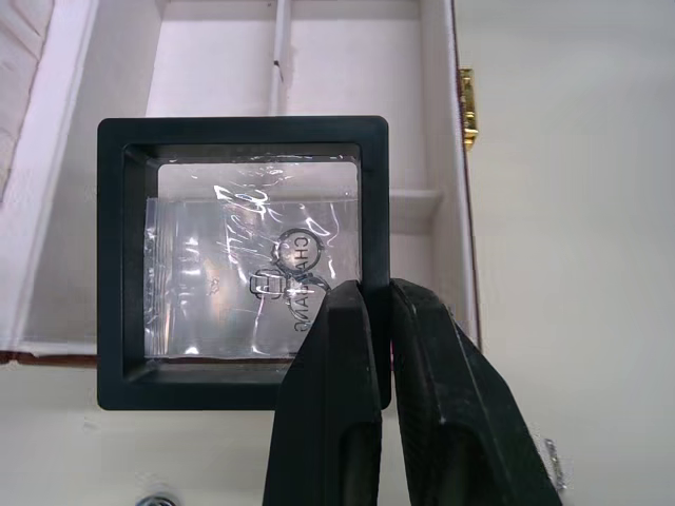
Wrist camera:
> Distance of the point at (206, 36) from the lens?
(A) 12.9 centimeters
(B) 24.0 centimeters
B
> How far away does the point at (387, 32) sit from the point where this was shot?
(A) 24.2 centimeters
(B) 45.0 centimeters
A
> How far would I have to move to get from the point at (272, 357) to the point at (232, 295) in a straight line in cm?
1.9 centimeters.
